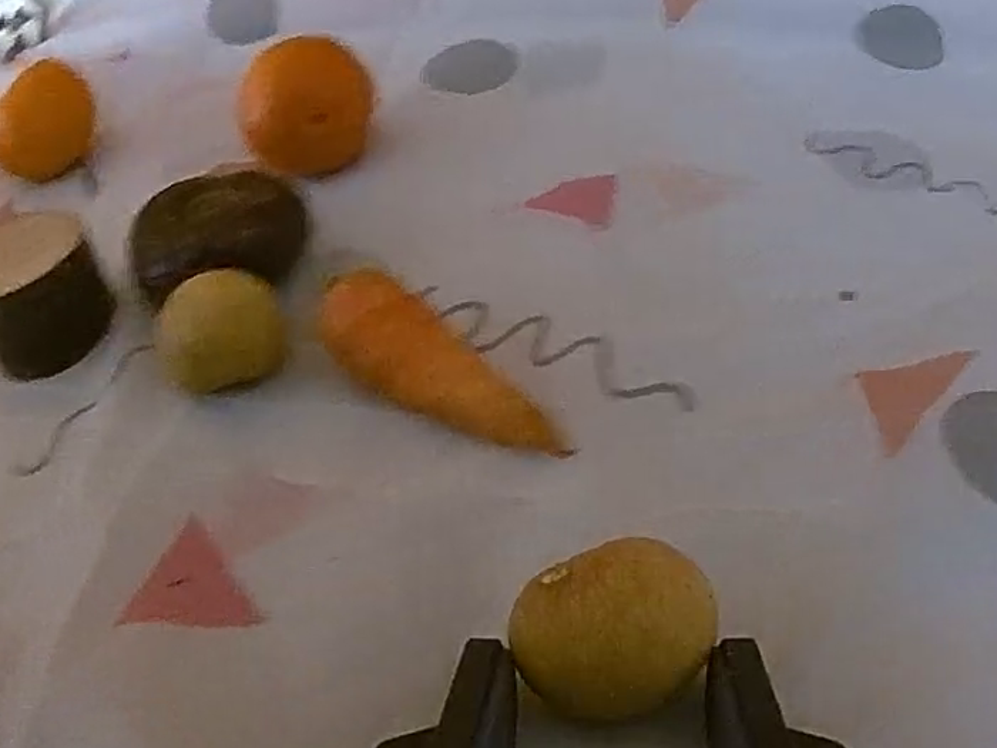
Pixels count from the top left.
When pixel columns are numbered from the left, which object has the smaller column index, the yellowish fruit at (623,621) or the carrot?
the carrot

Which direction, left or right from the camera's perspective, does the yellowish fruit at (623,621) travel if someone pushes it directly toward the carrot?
left

